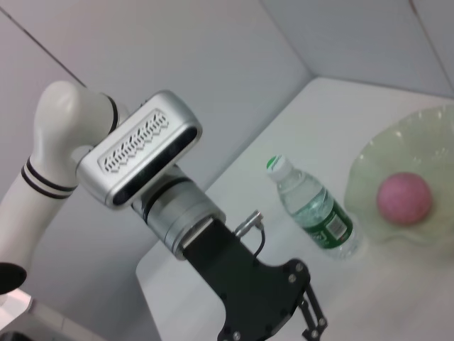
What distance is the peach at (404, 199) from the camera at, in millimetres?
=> From the viewpoint of this photo, the peach at (404, 199) is 533 mm away.
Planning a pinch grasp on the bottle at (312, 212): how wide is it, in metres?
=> The physical width of the bottle at (312, 212) comes out to 0.06 m.
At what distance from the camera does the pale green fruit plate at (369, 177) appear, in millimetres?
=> The range from the camera to the pale green fruit plate at (369, 177) is 611 mm.
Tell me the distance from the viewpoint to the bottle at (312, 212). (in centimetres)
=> Measured from the camera, the bottle at (312, 212) is 55 cm away.
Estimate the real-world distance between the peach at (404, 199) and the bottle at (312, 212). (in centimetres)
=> The peach at (404, 199) and the bottle at (312, 212) sit about 11 cm from each other.
